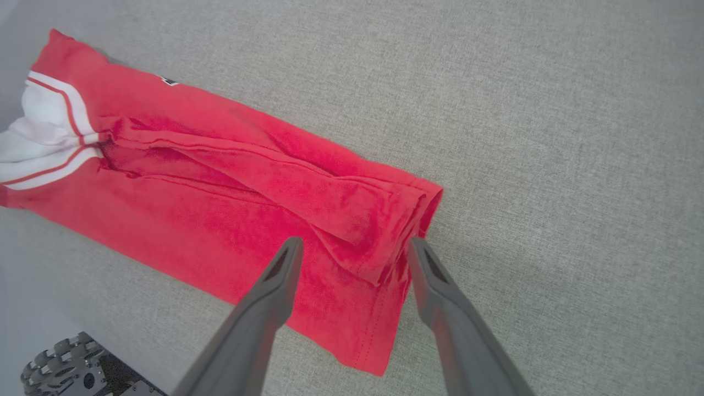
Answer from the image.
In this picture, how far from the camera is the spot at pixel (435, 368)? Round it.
16 cm
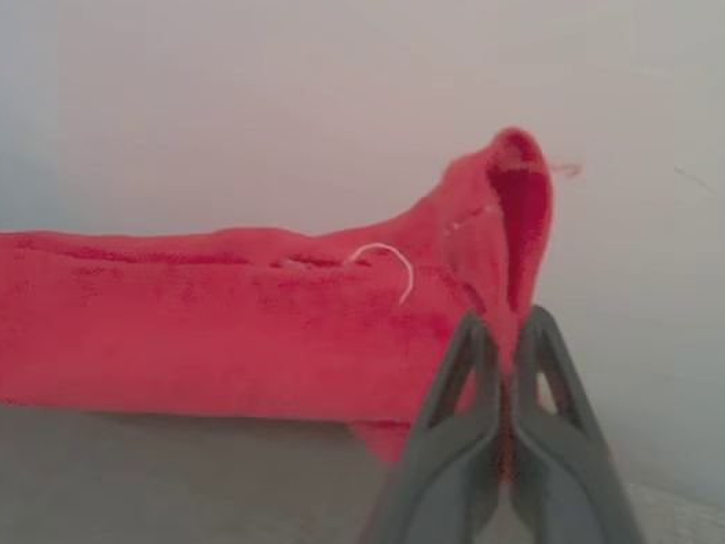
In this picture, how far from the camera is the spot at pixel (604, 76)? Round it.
26 cm
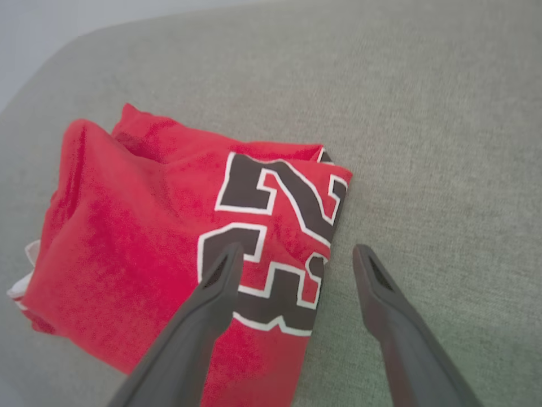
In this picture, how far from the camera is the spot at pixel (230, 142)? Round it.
19 cm
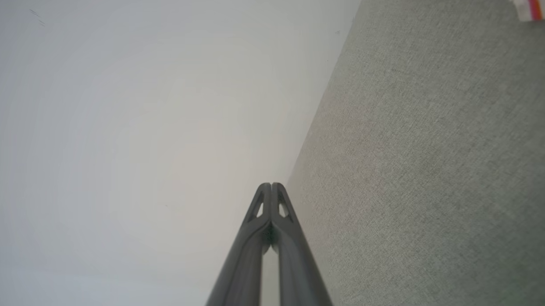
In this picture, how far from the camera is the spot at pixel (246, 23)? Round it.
50 cm
